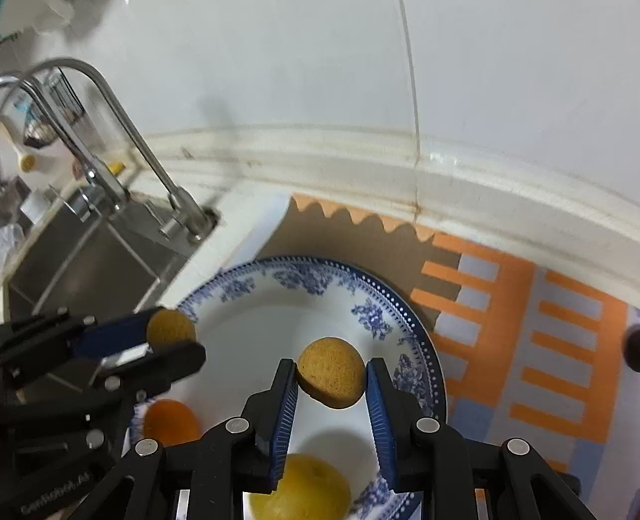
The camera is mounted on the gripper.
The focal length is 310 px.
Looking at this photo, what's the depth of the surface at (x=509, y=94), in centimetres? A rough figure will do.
roughly 14 centimetres

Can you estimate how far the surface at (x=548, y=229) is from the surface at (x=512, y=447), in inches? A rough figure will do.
roughly 7 inches

